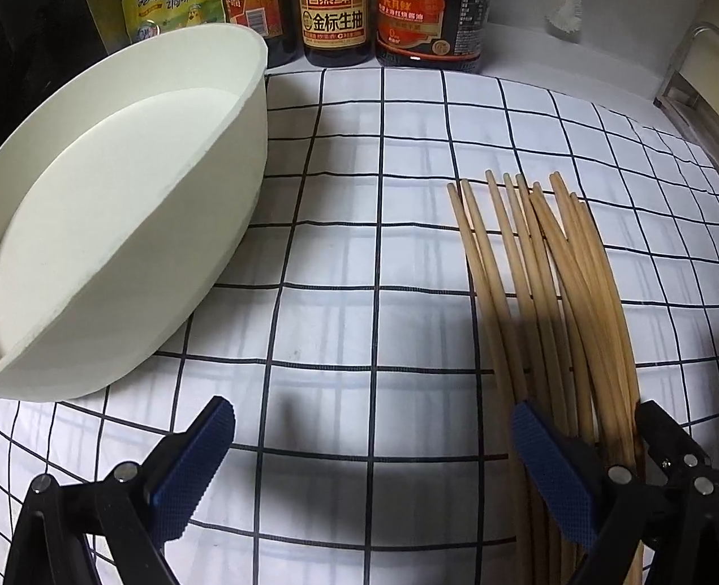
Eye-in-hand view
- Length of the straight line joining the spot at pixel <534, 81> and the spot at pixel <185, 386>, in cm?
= 39.3
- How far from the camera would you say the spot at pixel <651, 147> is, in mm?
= 213
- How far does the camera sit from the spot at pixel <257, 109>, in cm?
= 13.0
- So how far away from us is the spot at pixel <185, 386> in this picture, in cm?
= 14.6
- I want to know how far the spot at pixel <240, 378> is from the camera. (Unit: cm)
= 14.8
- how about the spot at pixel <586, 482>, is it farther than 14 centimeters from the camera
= No.
